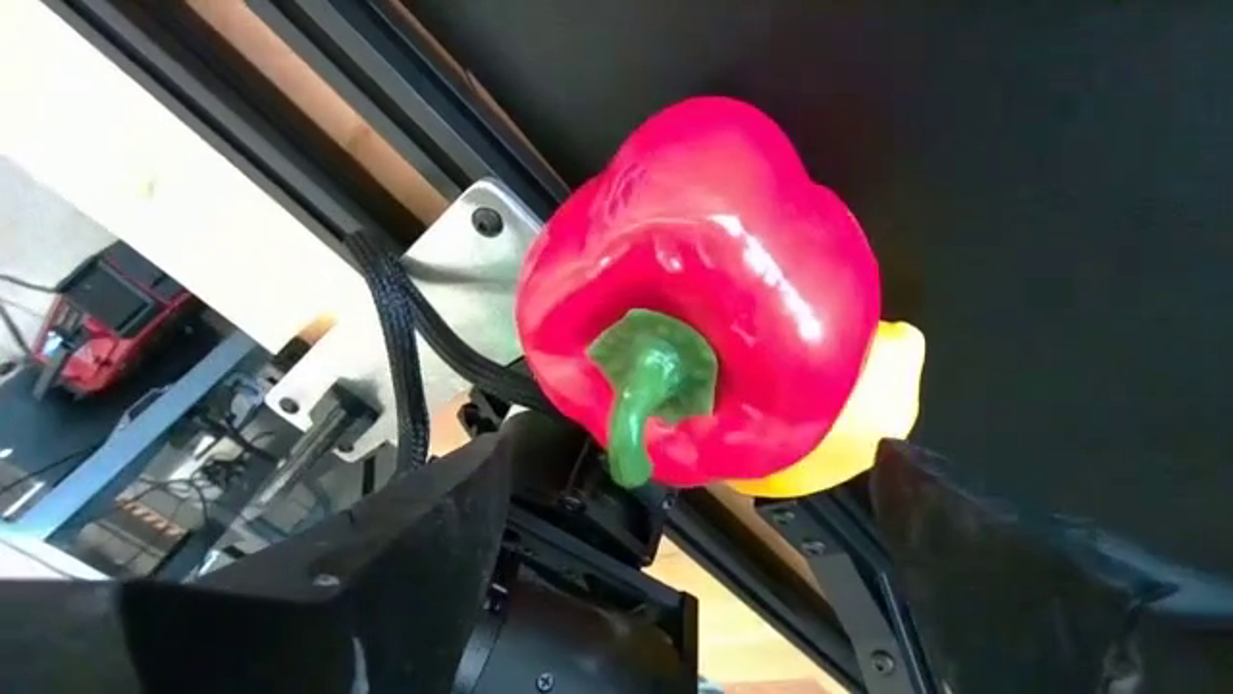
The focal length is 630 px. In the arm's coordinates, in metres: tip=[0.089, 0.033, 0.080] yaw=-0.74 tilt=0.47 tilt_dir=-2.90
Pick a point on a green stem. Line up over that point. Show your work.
Green stem: at (646, 394)
Where the gripper would land: (750, 205)
Offset right in the image ≈ -0.008 m
Offset up in the image ≈ 0.005 m, ignoring height (the point only appears below the landing spot because of the viewpoint)
Image right, in the arm's axes = (cos(yaw), sin(yaw)) = (cos(-0.74), sin(-0.74)) = (0.738, -0.674)
Image up, in the arm's axes = (-sin(yaw), cos(yaw)) = (0.674, 0.738)
Move = offset right × image right + offset up × image up = -0.008 × (0.738, -0.674) + 0.005 × (0.674, 0.738) = (-0.003, 0.009) m
New position = tip + move = (0.089, 0.033) + (-0.003, 0.009) = (0.086, 0.042) m
Distance to move = √((-0.003)² + 0.009²) = 0.009 m
Lined up before the move (within 0.02 m)? 0.009 < 0.02, so yes
